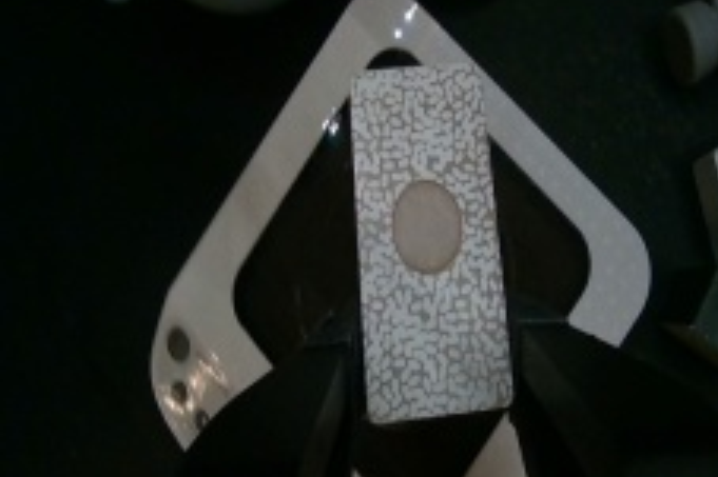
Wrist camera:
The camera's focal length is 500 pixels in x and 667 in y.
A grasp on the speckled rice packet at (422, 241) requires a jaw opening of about thirty-four millimetres.
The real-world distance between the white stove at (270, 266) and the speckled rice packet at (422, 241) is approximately one hundred twenty-seven millimetres.
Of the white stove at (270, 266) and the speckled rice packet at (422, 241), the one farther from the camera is the white stove.
